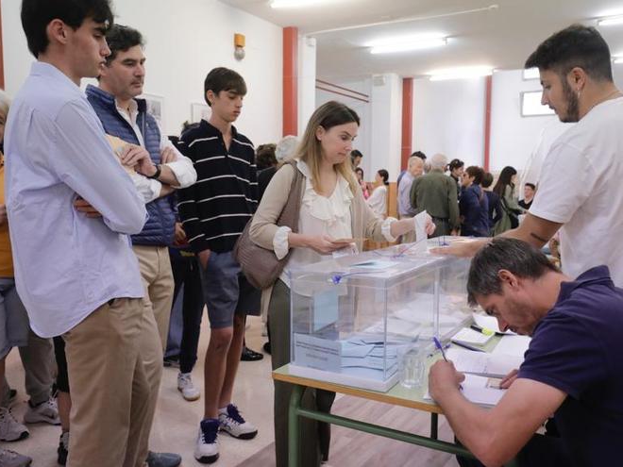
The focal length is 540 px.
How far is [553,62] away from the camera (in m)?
1.68

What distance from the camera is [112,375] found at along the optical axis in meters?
1.39

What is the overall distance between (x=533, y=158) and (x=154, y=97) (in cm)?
410

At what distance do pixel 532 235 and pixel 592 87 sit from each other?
0.50 m

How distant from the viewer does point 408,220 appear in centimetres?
222

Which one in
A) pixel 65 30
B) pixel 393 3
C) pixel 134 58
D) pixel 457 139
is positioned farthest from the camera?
pixel 457 139

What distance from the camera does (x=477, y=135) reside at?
12.6 metres

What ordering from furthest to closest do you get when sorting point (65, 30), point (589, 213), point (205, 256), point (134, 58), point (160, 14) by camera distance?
1. point (160, 14)
2. point (205, 256)
3. point (134, 58)
4. point (589, 213)
5. point (65, 30)

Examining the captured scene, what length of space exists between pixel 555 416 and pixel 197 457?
5.82ft

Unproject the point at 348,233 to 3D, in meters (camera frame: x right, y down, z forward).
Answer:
(0.15, 0.00, 2.17)

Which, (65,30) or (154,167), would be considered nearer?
(65,30)

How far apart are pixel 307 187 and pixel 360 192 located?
0.97 ft

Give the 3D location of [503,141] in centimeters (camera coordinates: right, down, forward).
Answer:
(445, -212, 1223)

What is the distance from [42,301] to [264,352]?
2.88 metres

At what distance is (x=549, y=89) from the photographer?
5.69 ft

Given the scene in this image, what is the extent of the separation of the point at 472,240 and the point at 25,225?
1450 mm

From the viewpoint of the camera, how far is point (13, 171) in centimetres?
133

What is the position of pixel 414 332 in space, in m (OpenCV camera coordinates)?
(0.35, 0.33, 1.79)

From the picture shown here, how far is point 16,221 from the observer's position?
1327mm

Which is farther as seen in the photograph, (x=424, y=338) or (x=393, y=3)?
(x=393, y=3)

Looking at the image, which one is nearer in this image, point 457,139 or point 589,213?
point 589,213

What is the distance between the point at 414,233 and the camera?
2.14 meters

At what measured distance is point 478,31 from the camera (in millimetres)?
7600
